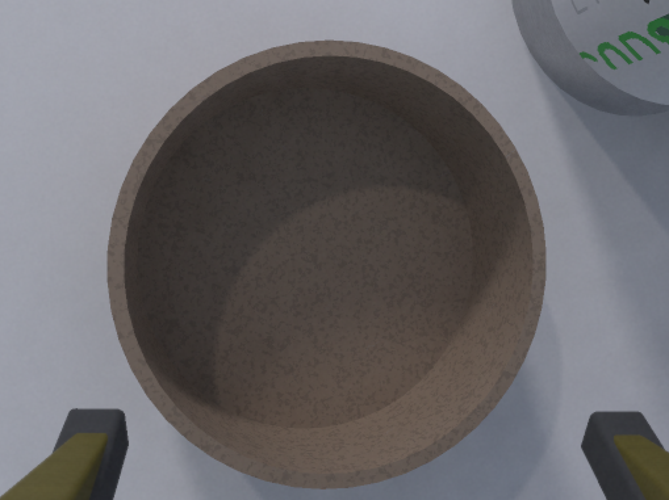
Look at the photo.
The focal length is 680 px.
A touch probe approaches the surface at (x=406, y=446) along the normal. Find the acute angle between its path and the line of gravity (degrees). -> 90
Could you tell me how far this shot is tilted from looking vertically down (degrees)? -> 13
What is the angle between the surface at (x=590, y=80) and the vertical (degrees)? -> 0
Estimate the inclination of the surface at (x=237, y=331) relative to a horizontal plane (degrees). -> 0
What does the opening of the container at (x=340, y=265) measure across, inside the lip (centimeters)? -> 7
